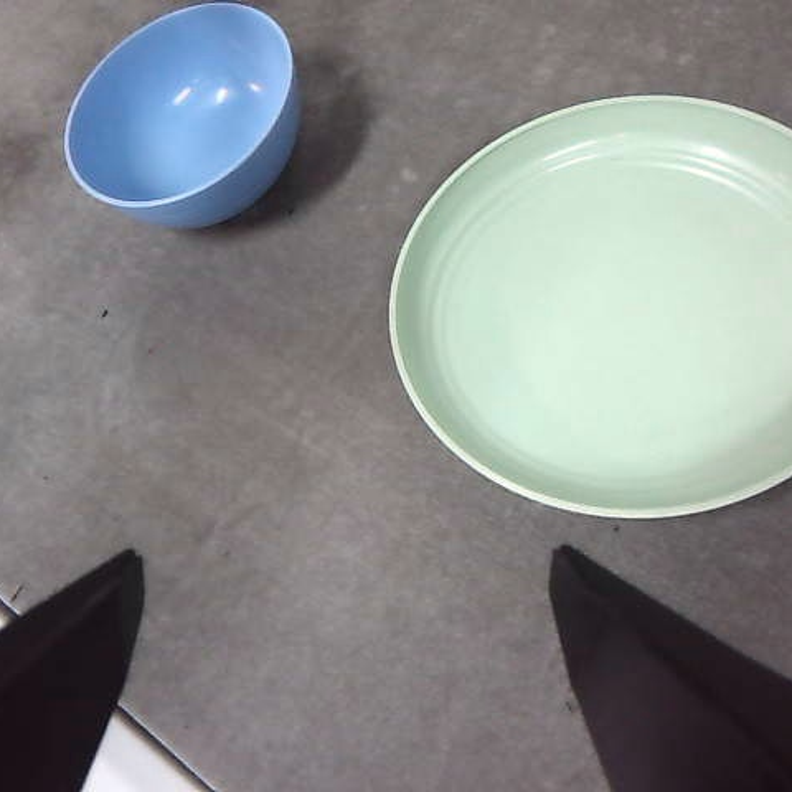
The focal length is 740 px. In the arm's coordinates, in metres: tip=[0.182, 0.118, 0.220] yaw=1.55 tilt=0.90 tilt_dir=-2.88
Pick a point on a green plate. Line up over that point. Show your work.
Green plate: at (631, 297)
Where the gripper would land: (516, 692)
Offset right in the picture ≈ 0.069 m
Offset up in the picture ≈ 0.162 m
Picture right, in the arm's axes = (cos(yaw), sin(yaw)) = (cos(1.55), sin(1.55)) = (0.021, 1.000)
Picture up, in the arm's axes = (-sin(yaw), cos(yaw)) = (-1.000, 0.021)
Move = offset right × picture right + offset up × picture up = 0.069 × (0.021, 1.000) + 0.162 × (-1.000, 0.021) = (-0.161, 0.072) m
Goal = tip + move = (0.182, 0.118) + (-0.161, 0.072) = (0.021, 0.190) m
Distance to move = √((-0.161)² + 0.072²) = 0.176 m
Lined up before moving (within 0.02 m)? 0.176 ≥ 0.02, so no
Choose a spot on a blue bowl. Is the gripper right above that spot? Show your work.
Blue bowl: at (187, 113)
Where the gripper would land: (516, 692)
Offset right in the picture ≈ -0.160 m
Offset up in the picture ≈ 0.330 m
Picture right, in the arm's axes = (cos(yaw), sin(yaw)) = (cos(1.55), sin(1.55)) = (0.021, 1.000)
Picture up, in the arm's axes = (-sin(yaw), cos(yaw)) = (-1.000, 0.021)
Move = offset right × picture right + offset up × picture up = -0.160 × (0.021, 1.000) + 0.330 × (-1.000, 0.021) = (-0.333, -0.153) m
Goal = tip + move = (0.182, 0.118) + (-0.333, -0.153) = (-0.151, -0.035) m
Distance to move = √((-0.333)² + (-0.153)²) = 0.366 m
Lined up (within 0.02 m)? 0.366 ≥ 0.02, so no
